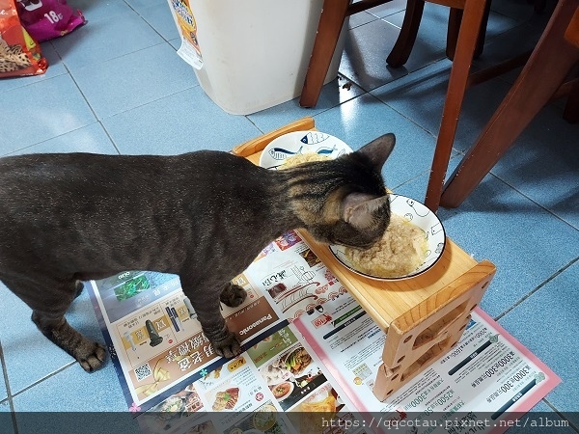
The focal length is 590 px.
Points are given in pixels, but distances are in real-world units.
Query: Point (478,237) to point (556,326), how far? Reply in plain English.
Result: A straight line from point (478,237) to point (556,326) would be 17.5 cm long.
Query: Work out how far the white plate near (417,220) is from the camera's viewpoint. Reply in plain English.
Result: In this image, the depth of the white plate near (417,220) is roughly 75.3 cm.
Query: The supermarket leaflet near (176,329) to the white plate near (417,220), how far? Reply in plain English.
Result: Straight-line distance, the supermarket leaflet near (176,329) to the white plate near (417,220): 35.9 cm.
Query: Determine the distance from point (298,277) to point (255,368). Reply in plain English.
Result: Taking depth into account, point (298,277) and point (255,368) are 15.1 cm apart.
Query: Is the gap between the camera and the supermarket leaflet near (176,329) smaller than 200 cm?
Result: yes
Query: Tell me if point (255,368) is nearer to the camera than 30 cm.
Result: no
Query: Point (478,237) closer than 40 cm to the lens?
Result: no
